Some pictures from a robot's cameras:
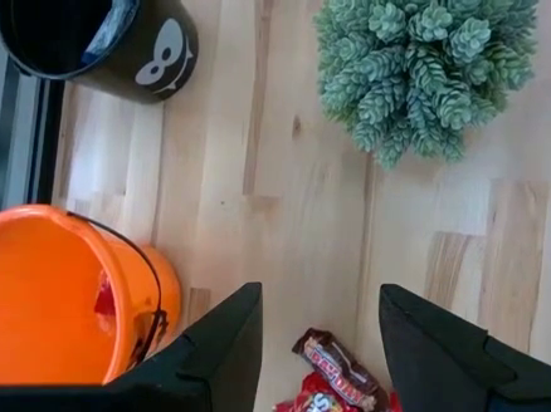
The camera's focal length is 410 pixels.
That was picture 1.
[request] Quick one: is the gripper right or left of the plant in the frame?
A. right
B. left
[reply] B. left
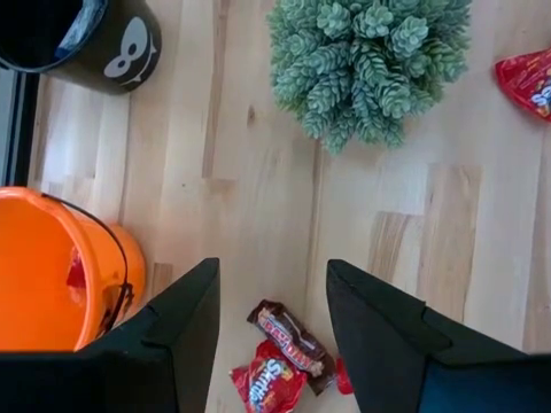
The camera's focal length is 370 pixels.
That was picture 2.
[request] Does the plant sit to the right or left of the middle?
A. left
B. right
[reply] B. right
